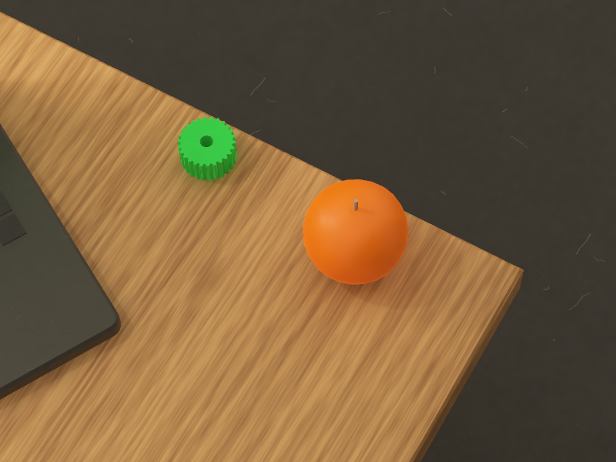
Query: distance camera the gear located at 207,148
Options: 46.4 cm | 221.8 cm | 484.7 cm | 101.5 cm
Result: 101.5 cm
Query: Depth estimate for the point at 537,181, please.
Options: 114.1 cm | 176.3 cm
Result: 176.3 cm
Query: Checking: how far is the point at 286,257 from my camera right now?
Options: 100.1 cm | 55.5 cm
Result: 100.1 cm
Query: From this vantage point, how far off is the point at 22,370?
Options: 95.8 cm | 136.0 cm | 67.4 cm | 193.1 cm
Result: 95.8 cm
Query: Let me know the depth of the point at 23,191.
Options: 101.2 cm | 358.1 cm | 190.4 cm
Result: 101.2 cm
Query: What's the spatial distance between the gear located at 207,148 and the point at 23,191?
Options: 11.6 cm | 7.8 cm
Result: 11.6 cm
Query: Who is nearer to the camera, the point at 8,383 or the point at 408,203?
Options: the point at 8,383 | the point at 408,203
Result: the point at 8,383
